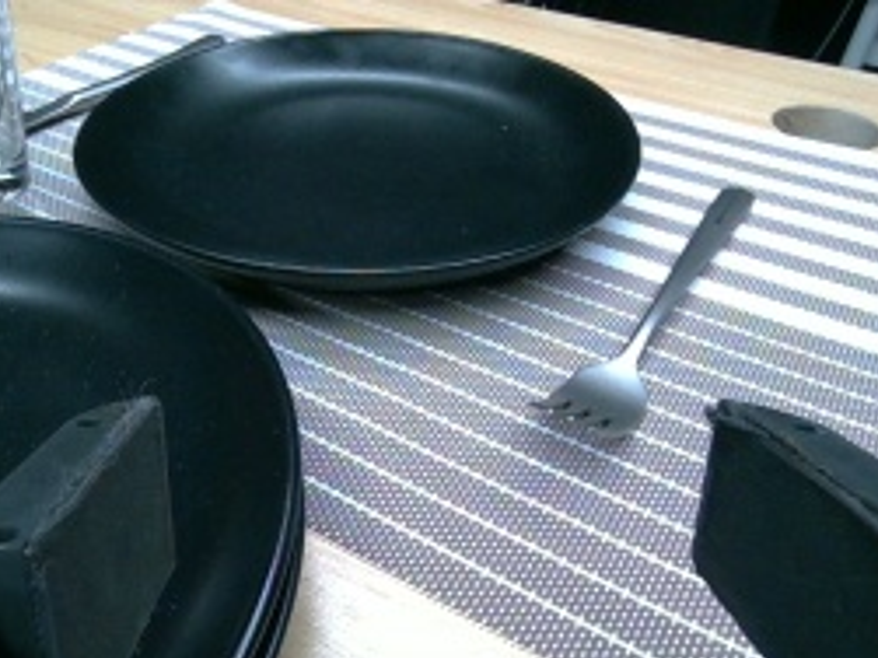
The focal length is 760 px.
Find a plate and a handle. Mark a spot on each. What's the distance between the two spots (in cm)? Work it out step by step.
Plate: pixel (348, 162), depth ≈ 30.9 cm
Handle: pixel (729, 208), depth ≈ 28.9 cm
Gap across the image ≈ 14.8 cm
Depth gap = 30.9 - 28.9 = 2.0 cm
Straight-line distance = sqrt(gap across the image^2 + depth gap^2) = sqrt(14.8^2 + 2.0^2) = 14.9 cm
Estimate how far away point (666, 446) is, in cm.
20.7
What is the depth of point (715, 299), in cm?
25.5
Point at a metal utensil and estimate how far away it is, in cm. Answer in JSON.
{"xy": [599, 397], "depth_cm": 21.7}
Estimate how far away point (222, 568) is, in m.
0.148
